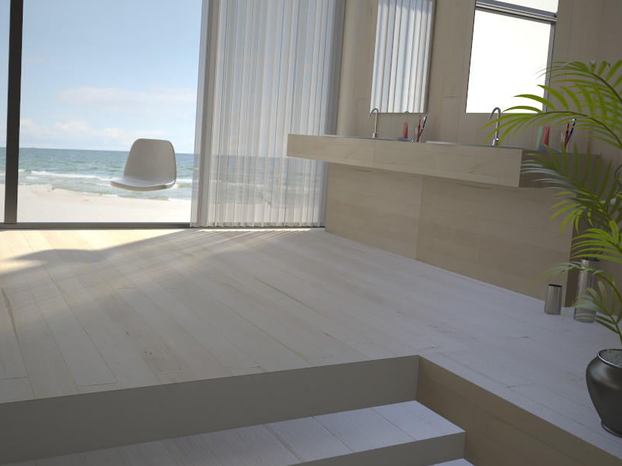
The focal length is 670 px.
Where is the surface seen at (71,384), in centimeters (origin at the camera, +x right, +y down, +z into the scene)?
(-70, 44, 197)

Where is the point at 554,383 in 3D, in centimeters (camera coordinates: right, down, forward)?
(82, 50, 229)

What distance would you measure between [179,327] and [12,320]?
2.05 ft

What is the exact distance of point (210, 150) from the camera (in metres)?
4.98

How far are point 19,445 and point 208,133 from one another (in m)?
3.40

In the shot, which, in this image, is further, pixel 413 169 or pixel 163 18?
pixel 163 18

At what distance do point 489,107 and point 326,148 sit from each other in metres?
1.17

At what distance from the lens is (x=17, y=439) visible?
184cm

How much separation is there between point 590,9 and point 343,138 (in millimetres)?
1698

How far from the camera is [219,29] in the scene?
4909 mm

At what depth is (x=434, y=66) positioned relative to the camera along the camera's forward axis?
4467 millimetres

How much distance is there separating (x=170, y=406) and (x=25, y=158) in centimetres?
1329

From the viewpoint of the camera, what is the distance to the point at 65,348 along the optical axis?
227 centimetres

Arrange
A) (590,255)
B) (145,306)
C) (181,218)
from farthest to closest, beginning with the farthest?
(181,218) → (145,306) → (590,255)

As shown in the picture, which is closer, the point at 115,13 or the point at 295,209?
the point at 295,209

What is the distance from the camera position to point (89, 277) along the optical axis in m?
3.31

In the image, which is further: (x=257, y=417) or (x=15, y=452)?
(x=257, y=417)

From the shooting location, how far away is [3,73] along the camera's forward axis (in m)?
13.5

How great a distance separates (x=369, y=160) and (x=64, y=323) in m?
2.26

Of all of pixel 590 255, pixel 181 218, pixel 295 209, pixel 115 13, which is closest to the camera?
pixel 590 255

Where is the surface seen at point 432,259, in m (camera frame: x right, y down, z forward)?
(0.78, 0.16, 4.30)

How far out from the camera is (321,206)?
5.57 metres

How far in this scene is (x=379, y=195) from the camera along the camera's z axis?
15.8 feet
